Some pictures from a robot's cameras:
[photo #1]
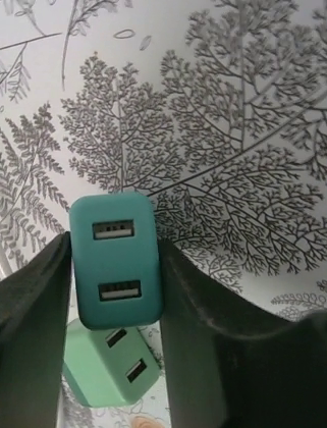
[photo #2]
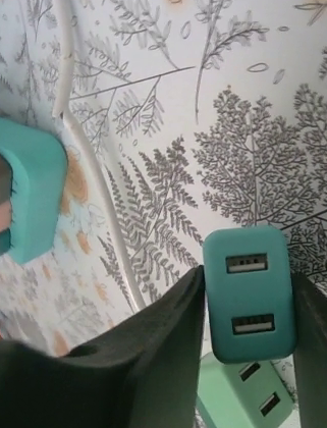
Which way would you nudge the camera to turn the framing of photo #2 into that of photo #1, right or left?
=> right
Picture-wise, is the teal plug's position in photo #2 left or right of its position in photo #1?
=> right
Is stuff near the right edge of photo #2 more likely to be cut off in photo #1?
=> no
